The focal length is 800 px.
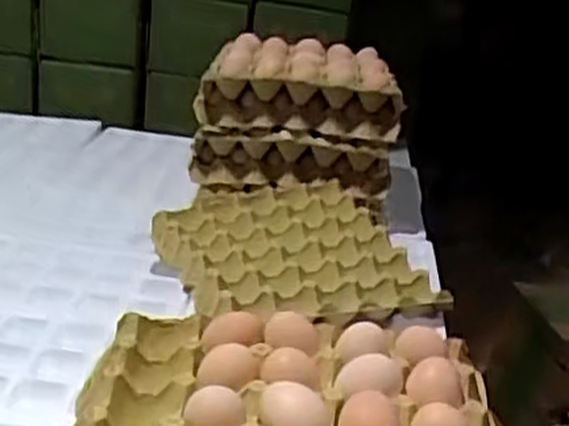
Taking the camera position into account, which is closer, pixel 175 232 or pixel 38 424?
pixel 38 424

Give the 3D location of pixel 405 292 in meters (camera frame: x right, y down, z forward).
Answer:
(0.146, 0.096, 0.967)

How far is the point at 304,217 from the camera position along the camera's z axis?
44.53 inches

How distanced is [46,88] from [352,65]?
2.865 feet

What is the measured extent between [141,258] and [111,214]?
146 millimetres

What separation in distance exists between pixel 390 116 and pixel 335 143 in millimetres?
104

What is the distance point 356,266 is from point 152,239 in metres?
0.29

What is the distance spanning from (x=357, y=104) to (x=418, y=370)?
0.77 meters

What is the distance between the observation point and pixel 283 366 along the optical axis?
0.55m

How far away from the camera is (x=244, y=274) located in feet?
3.11

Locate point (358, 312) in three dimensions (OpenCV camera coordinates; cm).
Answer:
(8.5, 11.4, 91.7)

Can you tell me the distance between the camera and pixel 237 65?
125.9 centimetres

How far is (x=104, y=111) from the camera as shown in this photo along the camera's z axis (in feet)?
6.31

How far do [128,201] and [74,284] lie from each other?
30.8 cm

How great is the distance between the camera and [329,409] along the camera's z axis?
538 mm

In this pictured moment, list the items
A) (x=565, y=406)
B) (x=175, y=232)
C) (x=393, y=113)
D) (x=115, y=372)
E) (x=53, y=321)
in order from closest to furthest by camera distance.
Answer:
(x=115, y=372)
(x=53, y=321)
(x=175, y=232)
(x=393, y=113)
(x=565, y=406)

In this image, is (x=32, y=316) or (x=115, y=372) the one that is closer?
(x=115, y=372)

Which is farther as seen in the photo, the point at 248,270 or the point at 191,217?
the point at 191,217

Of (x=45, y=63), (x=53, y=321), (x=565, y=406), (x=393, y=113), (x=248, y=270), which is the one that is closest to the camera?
(x=53, y=321)

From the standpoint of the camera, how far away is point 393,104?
127.8cm

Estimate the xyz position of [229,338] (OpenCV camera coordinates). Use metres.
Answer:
(-0.041, 0.094, 0.600)

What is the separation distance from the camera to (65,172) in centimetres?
132.0

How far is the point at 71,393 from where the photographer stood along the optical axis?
0.76 metres
